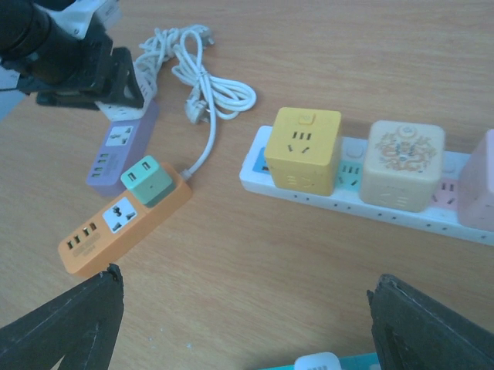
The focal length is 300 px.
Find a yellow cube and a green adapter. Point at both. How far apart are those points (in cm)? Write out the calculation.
Yellow cube: pixel (302, 147), depth ≈ 26.3 cm
Green adapter: pixel (147, 179), depth ≈ 31.0 cm
Offset in the image plane ≈ 15.2 cm
Depth offset = 31.0 − 26.3 = 4.7 cm
Straight-line distance = √(offset in the image plane² + depth offset²) = √(15.2² + 4.7²) = 15.9 cm
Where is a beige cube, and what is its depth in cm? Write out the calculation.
Position in the image: (402, 164)
Edge pixels: (397, 209), (407, 122)
Span in the image = √((407 − 397)² + (209 − 122)²) = 88 px
Real span ≈ 7.5 cm
Distance = focal length × real span / span in the image = 300 × 7.5 / 88 = 25.6 cm
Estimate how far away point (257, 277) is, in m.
0.303
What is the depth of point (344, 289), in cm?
27.9
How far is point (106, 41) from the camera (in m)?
0.308
